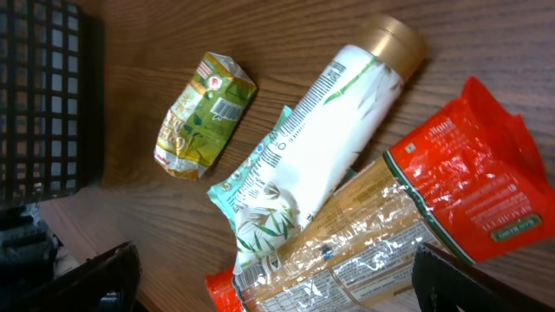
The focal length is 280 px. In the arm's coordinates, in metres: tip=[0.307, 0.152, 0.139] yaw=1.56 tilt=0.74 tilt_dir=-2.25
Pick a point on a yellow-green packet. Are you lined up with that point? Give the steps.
Yellow-green packet: pixel (203, 116)
Where the gripper would land if it went straight down: (375, 208)
Gap right in the picture ≈ -0.170 m
Gap up in the picture ≈ 0.074 m
Picture right, in the arm's axes = (cos(yaw), sin(yaw)) = (cos(1.56), sin(1.56)) = (0.011, 1.000)
Picture up, in the arm's axes = (-sin(yaw), cos(yaw)) = (-1.000, 0.011)
Move = gap right · picture right + gap up · picture up = -0.170 · (0.011, 1.000) + 0.074 · (-1.000, 0.011) = (-0.076, -0.169) m
New position = tip + move = (0.307, 0.152) + (-0.076, -0.169) = (0.231, -0.017) m
Length of the move = √((-0.076)² + (-0.169)²) = 0.185 m
Lined up (within 0.02 m)? 0.185 ≥ 0.02, so no
